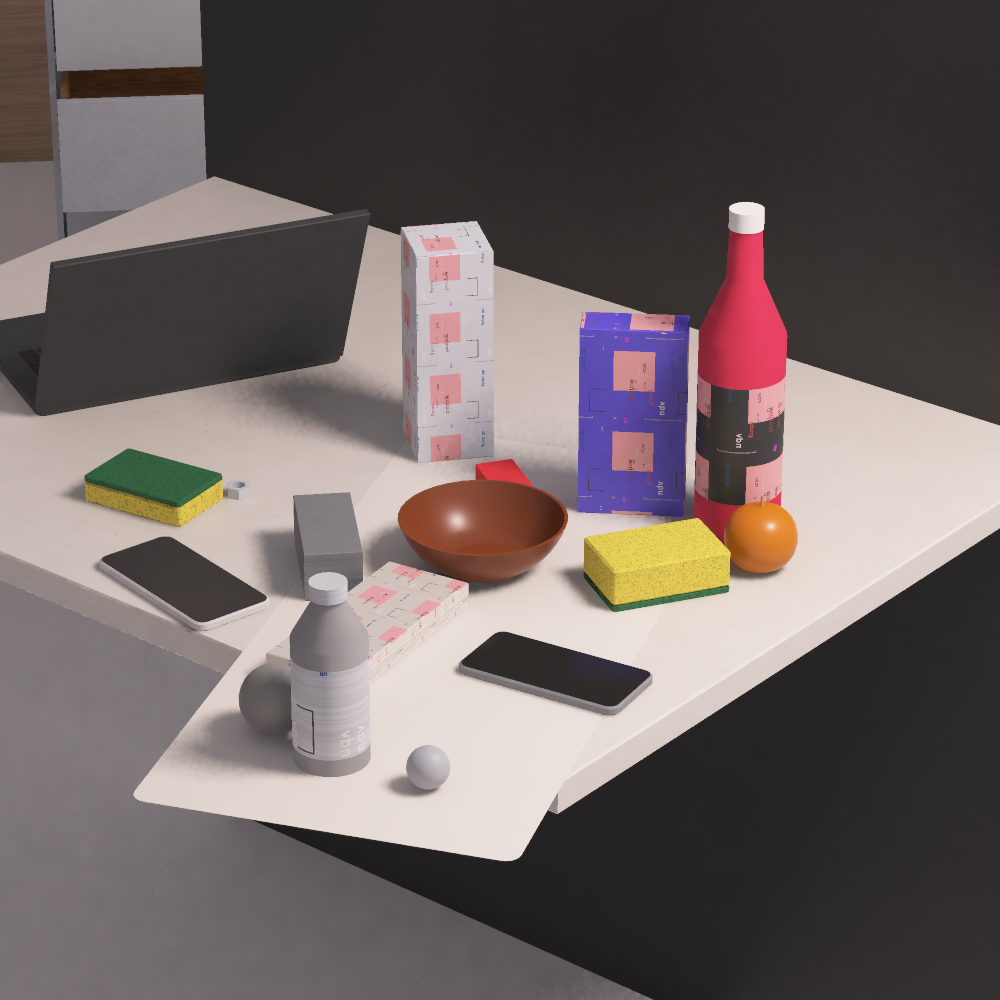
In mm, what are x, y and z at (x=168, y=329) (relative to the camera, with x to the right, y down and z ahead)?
(-308, -158, 3465)

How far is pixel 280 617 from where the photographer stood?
123.23 inches

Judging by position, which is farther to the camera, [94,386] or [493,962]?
[493,962]

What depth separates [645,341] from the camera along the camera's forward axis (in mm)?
3227

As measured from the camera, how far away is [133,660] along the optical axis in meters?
4.728

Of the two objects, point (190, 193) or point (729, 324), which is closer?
point (729, 324)

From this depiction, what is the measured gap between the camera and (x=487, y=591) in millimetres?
3172

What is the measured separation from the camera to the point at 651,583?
3138mm

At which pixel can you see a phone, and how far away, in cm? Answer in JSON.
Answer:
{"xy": [556, 673], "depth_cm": 302.6}

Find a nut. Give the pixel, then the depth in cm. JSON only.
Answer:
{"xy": [238, 490], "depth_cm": 332.4}

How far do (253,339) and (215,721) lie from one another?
25.27 inches

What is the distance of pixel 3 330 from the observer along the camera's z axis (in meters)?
3.636

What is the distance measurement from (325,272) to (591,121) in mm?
344

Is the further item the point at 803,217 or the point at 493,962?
the point at 493,962

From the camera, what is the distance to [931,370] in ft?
11.479

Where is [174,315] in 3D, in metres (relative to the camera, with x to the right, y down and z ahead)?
(-0.302, -0.171, 3.454)

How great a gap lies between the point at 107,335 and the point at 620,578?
0.600 meters

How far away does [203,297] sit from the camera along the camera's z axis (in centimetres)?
345.1

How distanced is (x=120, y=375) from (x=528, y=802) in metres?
0.810
